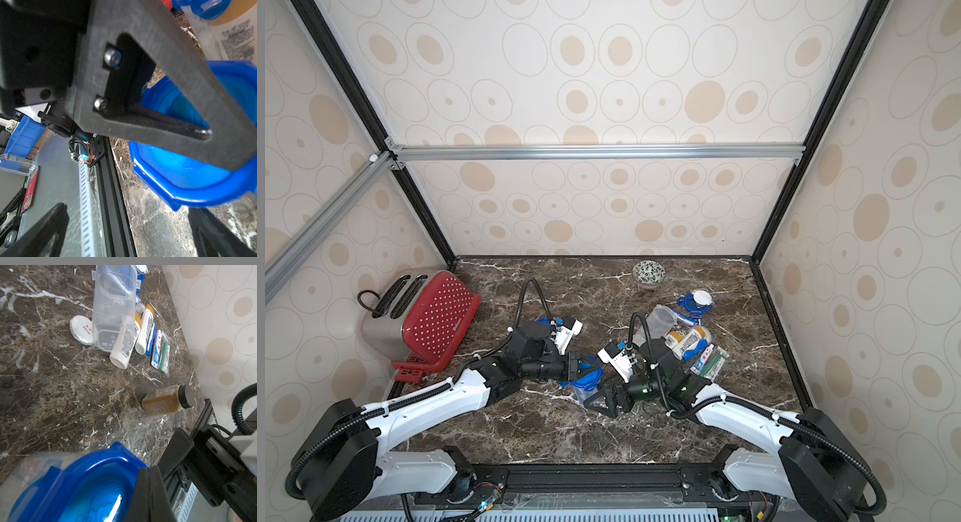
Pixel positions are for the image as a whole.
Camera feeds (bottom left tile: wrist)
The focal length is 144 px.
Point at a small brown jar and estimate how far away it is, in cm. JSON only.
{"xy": [167, 401], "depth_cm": 28.4}
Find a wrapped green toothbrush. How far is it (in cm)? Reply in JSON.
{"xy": [164, 356], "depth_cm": 40.7}
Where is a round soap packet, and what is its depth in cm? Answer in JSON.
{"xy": [80, 329], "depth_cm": 23.2}
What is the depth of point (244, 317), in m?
0.518
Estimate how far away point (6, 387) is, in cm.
16.3
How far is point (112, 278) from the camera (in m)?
0.246
